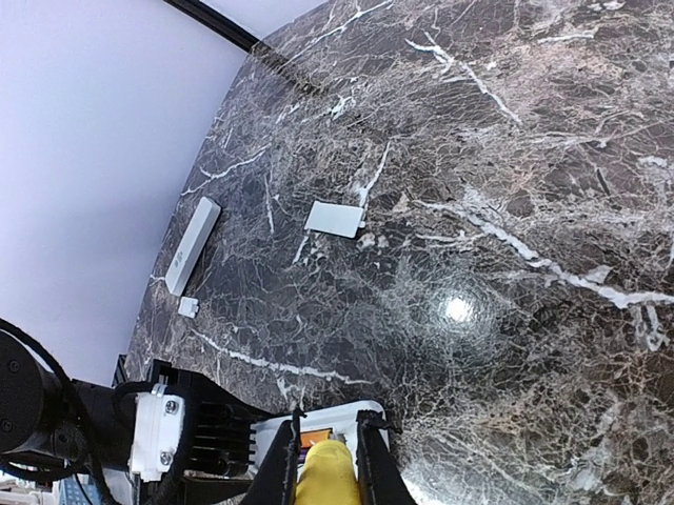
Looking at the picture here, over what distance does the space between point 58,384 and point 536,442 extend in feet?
0.819

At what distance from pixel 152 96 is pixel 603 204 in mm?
718

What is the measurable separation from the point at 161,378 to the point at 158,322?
347mm

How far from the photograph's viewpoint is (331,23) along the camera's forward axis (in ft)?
1.400

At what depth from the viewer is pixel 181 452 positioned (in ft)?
0.399

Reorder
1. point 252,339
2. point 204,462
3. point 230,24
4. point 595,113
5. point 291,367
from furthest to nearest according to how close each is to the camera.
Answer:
point 230,24, point 252,339, point 291,367, point 595,113, point 204,462

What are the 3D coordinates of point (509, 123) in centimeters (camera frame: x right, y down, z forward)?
(11.4, -8.2, 19.7)

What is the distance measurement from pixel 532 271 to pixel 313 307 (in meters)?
0.162

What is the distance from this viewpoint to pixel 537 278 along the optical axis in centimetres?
16.1

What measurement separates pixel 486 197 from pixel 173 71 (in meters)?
0.669

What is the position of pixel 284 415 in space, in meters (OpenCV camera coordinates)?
(-0.032, 0.123, 0.256)

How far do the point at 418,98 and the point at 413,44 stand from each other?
0.074 m

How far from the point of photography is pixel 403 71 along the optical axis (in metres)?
0.286

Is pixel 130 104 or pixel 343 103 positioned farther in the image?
pixel 130 104

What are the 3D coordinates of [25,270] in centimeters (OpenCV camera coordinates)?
(-54.4, 3.2, 49.4)

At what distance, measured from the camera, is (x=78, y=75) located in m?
0.501

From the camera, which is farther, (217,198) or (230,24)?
(230,24)

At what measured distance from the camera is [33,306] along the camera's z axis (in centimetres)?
50.7

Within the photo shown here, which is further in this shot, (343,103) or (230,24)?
(230,24)

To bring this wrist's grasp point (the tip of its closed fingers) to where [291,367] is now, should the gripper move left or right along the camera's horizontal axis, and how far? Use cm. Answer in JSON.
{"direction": "left", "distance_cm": 2.8}

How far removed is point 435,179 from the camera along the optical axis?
22.8cm

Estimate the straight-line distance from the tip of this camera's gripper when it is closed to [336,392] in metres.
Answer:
0.142

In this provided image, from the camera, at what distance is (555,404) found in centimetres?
13.4

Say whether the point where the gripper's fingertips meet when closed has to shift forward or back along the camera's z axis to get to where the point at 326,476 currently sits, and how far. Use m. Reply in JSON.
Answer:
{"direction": "back", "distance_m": 0.028}

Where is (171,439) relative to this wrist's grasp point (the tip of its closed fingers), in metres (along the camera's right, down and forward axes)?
(-0.072, 0.034, 0.047)

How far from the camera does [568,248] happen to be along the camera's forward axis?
153mm

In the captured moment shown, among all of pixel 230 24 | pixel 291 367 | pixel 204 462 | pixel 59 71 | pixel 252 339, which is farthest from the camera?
pixel 230 24
